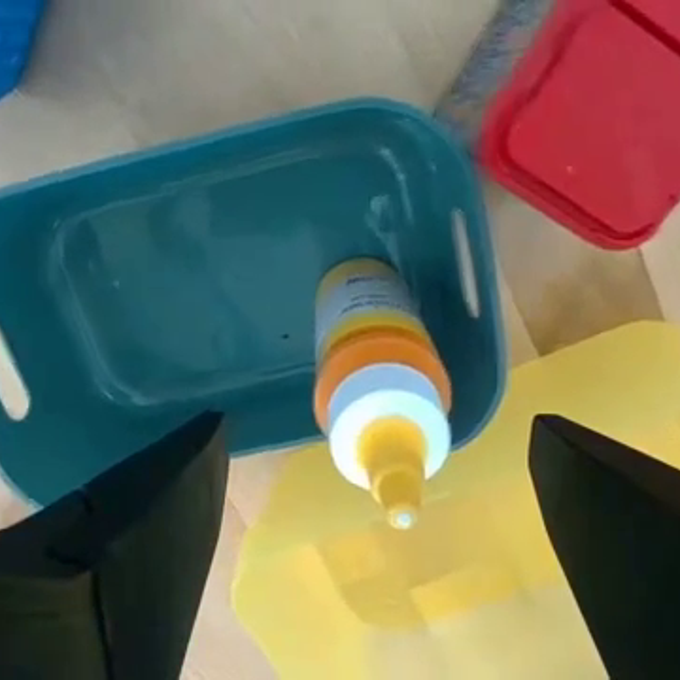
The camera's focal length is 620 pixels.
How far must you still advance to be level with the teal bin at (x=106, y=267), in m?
~0.119 metres
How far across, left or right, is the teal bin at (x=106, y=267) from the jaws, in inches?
3.5 inches left
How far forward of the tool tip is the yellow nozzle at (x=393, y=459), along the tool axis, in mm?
~14 millimetres
